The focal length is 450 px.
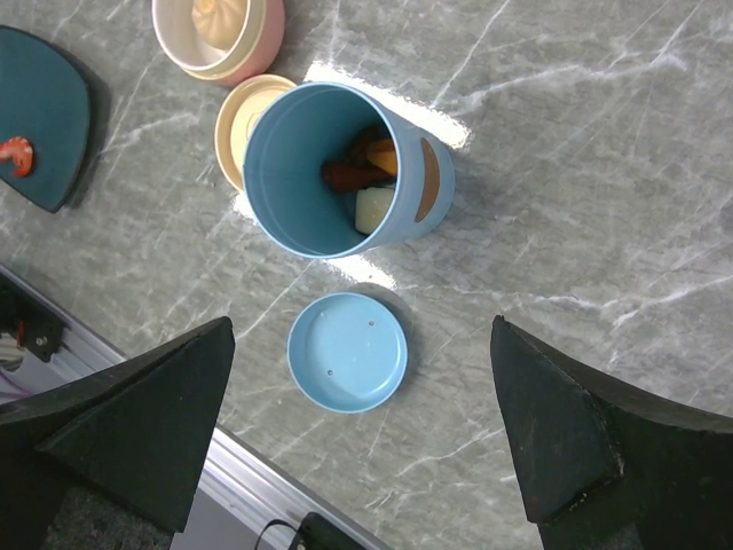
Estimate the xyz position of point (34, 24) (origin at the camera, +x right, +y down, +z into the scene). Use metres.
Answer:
(-0.413, -0.301, 0.542)

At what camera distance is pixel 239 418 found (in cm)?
51.7

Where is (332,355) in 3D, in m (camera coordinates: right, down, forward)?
(-0.041, 0.081, 0.440)

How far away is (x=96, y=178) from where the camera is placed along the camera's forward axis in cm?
54.2

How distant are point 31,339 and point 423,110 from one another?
1.980 ft

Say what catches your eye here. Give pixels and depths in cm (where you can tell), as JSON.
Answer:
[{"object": "pale ball", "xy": [218, 16]}, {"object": "pink-beige bowl", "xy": [261, 52], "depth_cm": 40.7}, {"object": "blue round lunch box", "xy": [344, 172], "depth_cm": 37.8}]

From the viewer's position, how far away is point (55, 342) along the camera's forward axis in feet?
1.981

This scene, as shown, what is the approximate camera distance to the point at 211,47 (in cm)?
43.3

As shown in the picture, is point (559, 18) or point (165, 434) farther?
point (559, 18)

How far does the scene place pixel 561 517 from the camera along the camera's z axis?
9.1 cm

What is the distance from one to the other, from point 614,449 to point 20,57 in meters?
0.716

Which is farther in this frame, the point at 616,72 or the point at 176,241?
the point at 176,241

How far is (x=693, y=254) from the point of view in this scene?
0.337 m

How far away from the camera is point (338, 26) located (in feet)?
1.341

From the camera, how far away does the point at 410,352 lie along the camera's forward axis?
0.430m

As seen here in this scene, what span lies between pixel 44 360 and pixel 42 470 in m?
0.682

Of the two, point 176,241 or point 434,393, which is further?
point 176,241

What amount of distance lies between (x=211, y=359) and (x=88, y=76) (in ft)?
1.810
